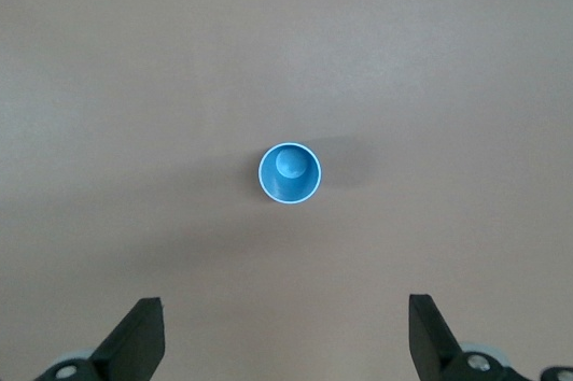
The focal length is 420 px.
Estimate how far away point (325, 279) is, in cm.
64.7
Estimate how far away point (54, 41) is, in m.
0.599
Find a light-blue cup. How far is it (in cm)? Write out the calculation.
Location: (288, 168)
Endpoints: (261, 159), (316, 186)
Apparent size = √((316 − 261)² + (186 − 159)²) = 61 px
True size ≈ 9.0 cm
Depth = focal length × true size ÷ apparent size = 420 × 9.0 ÷ 61 = 62.0 cm
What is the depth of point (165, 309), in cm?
65.0
